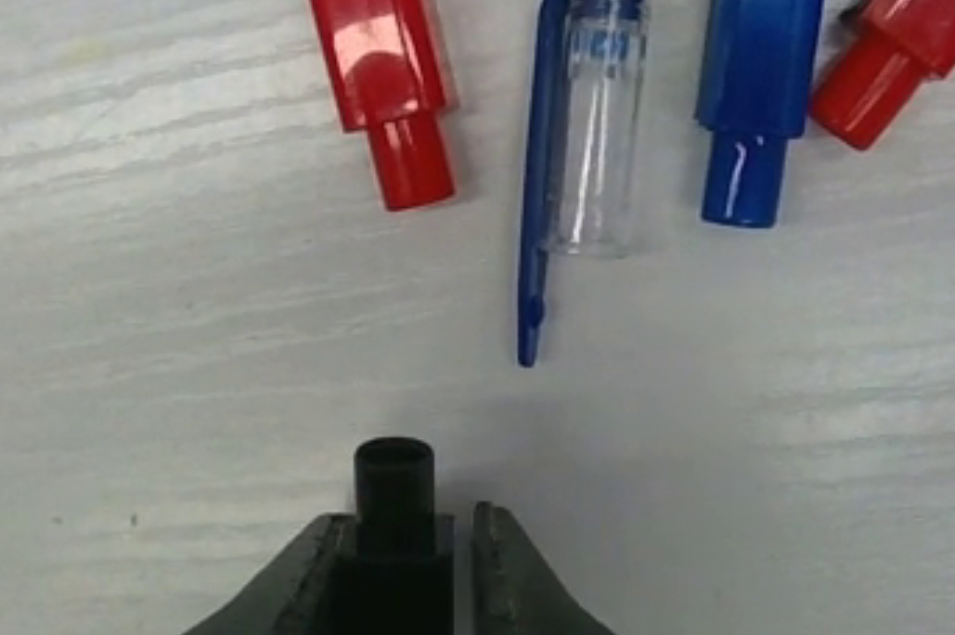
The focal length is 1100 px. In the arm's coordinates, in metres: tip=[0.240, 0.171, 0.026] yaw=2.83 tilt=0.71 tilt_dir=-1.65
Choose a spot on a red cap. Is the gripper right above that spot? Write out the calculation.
Red cap: pixel (870, 84)
Going straight down, the gripper lands at: (411, 539)
Offset right in the picture ≈ 0.055 m
Offset up in the picture ≈ 0.058 m
Picture right, in the arm's axes = (cos(yaw), sin(yaw)) = (cos(2.83), sin(2.83)) = (-0.952, 0.307)
Picture up, in the arm's axes = (-sin(yaw), cos(yaw)) = (-0.307, -0.952)
Move = offset right * picture right + offset up * picture up = 0.055 * (-0.952, 0.307) + 0.058 * (-0.307, -0.952) = (-0.070, -0.038) m
New position = tip + move = (0.240, 0.171) + (-0.070, -0.038) = (0.170, 0.133) m
Distance to move = sqrt((-0.070)^2 + (-0.038)^2) = 0.080 m
Lined up (within 0.02 m)? 0.080 >= 0.02, so no
